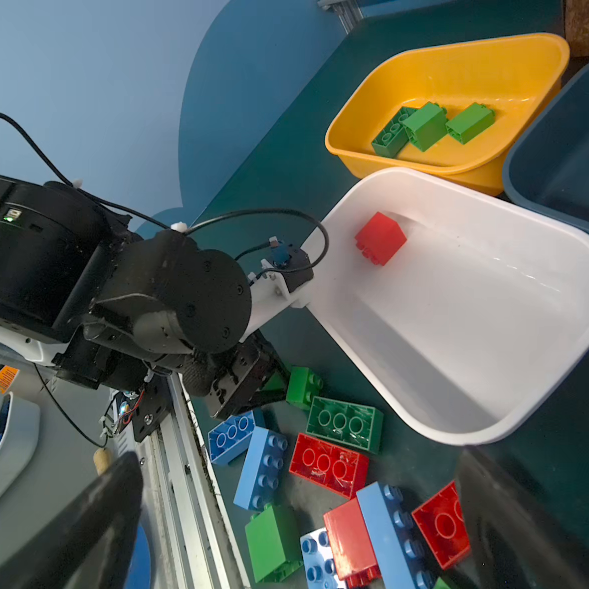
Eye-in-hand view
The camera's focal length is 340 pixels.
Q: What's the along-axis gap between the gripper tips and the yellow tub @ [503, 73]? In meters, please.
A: Estimated 0.354 m.
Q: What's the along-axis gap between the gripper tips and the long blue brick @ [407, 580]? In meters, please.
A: Estimated 0.043 m.
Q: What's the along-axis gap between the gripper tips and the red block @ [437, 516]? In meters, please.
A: Estimated 0.068 m.
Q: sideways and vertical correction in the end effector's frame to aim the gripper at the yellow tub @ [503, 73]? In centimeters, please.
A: The sideways and vertical offset from the gripper's axis to the yellow tub @ [503, 73] is 23.5 cm to the right and 10.6 cm up.
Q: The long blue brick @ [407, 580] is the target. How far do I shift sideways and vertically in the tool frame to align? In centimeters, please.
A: You'd move 7.2 cm to the right and 16.4 cm down.
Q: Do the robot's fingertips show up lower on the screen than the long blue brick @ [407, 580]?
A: No.
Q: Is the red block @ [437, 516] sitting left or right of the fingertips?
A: Should be right.
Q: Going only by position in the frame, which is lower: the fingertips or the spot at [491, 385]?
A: In the frame, the fingertips appear lower than the spot at [491, 385].
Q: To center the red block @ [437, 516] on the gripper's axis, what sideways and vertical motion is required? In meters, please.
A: Aligning the claw with the red block @ [437, 516] in the gripper frame takes 0.097 m to the right and 0.145 m down.
